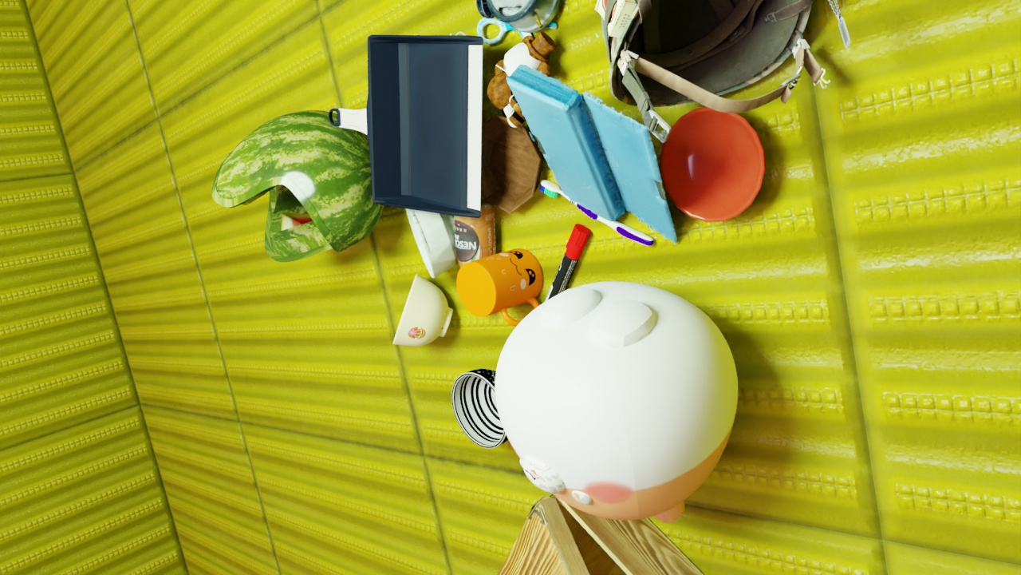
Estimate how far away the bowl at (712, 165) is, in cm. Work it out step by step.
Edges: (706, 107), (706, 221)
Actual size ≈ 12.3 cm
Size in pixels = 221 - 107 = 114 px
Focal length ≈ 730 px
Depth = focal length × actual size / size in pixels = 730 × 12.3 / 114 = 78.8 cm
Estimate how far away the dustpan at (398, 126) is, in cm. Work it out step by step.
Edges: (405, 35), (405, 208)
Actual size ≈ 24.5 cm
Size in pixels = 208 - 35 = 173 px
Depth = focal length × actual size / size in pixels = 730 × 24.5 / 173 = 103.4 cm
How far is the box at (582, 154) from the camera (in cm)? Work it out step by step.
Edges: (519, 67), (676, 241)
Actual size ≈ 25.8 cm
Size in pixels = √((676 - 519)² + (241 - 67)²) = 234 px
Depth = focal length × actual size / size in pixels = 730 × 25.8 / 234 = 80.5 cm
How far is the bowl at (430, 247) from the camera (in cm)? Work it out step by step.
Edges: (410, 209), (433, 278)
Actual size ≈ 11.0 cm
Size in pixels = √((433 - 410)² + (278 - 209)²) = 73 px
Depth = focal length × actual size / size in pixels = 730 × 11.0 / 73 = 110.0 cm
